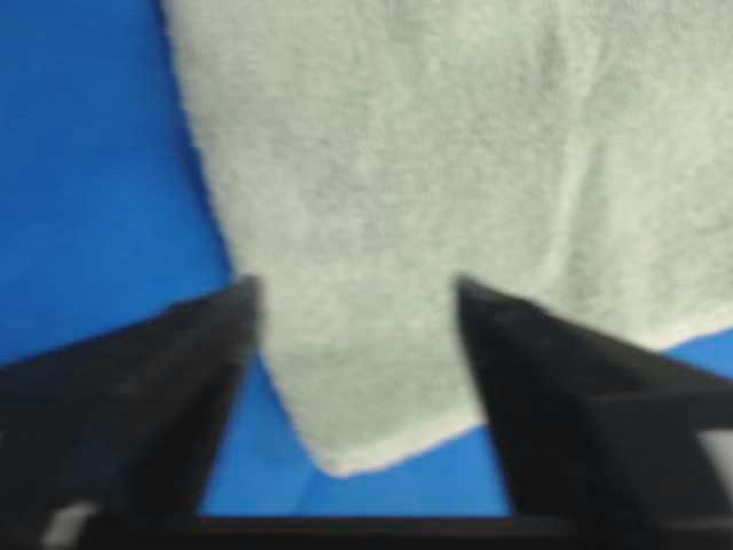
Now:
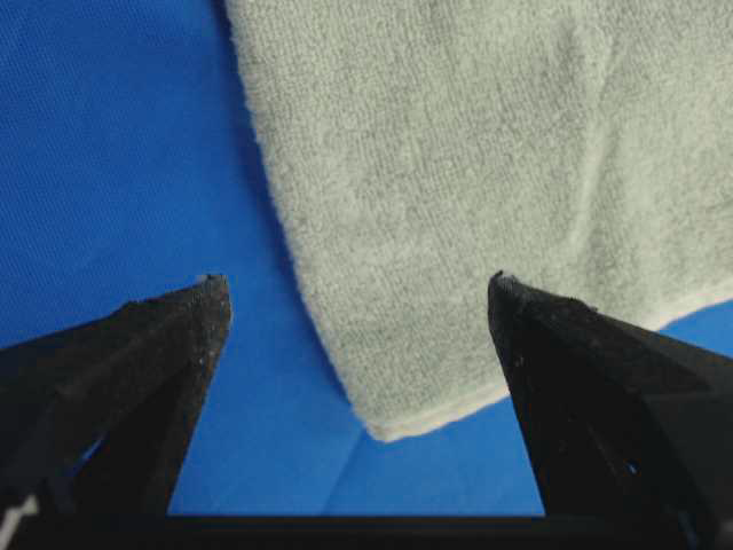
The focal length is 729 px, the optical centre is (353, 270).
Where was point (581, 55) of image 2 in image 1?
[564, 59]
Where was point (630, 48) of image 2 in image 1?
[621, 52]
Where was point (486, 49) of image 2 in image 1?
[457, 50]
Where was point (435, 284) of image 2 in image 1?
[394, 309]
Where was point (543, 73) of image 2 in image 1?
[521, 79]
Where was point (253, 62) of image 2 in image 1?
[192, 58]
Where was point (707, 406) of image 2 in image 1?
on the gripper
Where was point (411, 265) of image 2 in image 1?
[368, 287]
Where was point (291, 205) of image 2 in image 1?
[234, 218]
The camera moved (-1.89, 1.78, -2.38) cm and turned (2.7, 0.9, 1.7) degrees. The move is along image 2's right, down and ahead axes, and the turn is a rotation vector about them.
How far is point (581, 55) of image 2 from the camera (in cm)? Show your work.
In image 1: (564, 59)
Lens distortion: small
Corrected for the turn = (564, 59) rotated by (-2.7, -0.9, -1.7) degrees = (543, 91)
Shift in x = 543 - 581 = -38 px
Pixels from centre = 543 - 353 = 190 px
Depth = (focal length · move right - pixels from centre · move ahead) / shift = (729 · (-1.89) - 190 · (-2.38)) / (-38) = (-1377.81 - (-452.2)) / (-38) = -925.61 / (-38) = 24.4 cm
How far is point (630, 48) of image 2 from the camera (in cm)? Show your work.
In image 1: (621, 52)
Lens distortion: small
Corrected for the turn = (621, 52) rotated by (-2.7, -0.9, -1.7) degrees = (599, 83)
Shift in y = 83 - 48 = 35 px
Pixels from centre = 83 - 270 = -187 px
Depth = (focal length · move down - pixels from centre · move ahead) / shift = (729 · 1.78 - (-187) · (-2.38)) / 35 = (1297.62 - 445.06) / 35 = 852.56 / 35 = 24.4 cm
